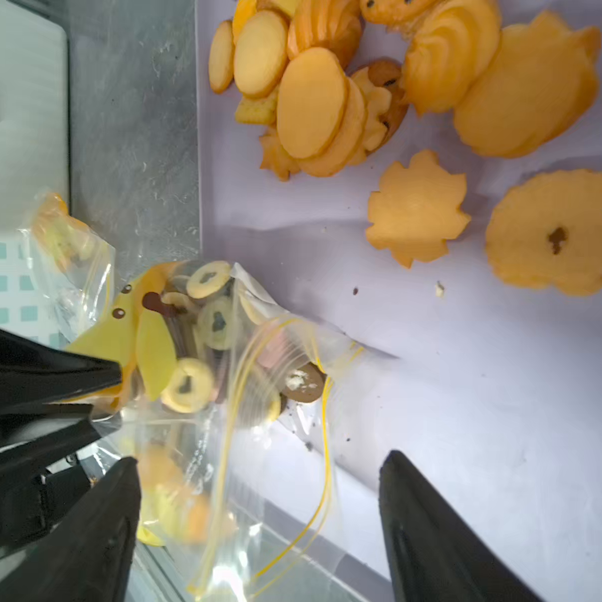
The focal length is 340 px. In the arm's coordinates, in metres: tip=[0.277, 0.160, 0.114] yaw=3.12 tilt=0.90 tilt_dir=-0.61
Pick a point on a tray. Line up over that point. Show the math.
Tray: pixel (562, 408)
Where the gripper would land: (406, 402)
Offset right in the picture ≈ 0.056 m
Offset up in the picture ≈ 0.011 m
Picture right, in the arm's axes = (cos(yaw), sin(yaw)) = (cos(3.12), sin(3.12)) = (-1.000, 0.022)
Picture up, in the arm's axes = (-sin(yaw), cos(yaw)) = (-0.022, -1.000)
Move = offset right × picture right + offset up × picture up = 0.056 × (-1.000, 0.022) + 0.011 × (-0.022, -1.000) = (-0.056, -0.010) m
New position = tip + move = (0.277, 0.160) + (-0.056, -0.010) = (0.221, 0.150) m
Distance to move = √((-0.056)² + (-0.010)²) = 0.057 m
Lined up before moving (within 0.02 m)? 0.057 ≥ 0.02, so no
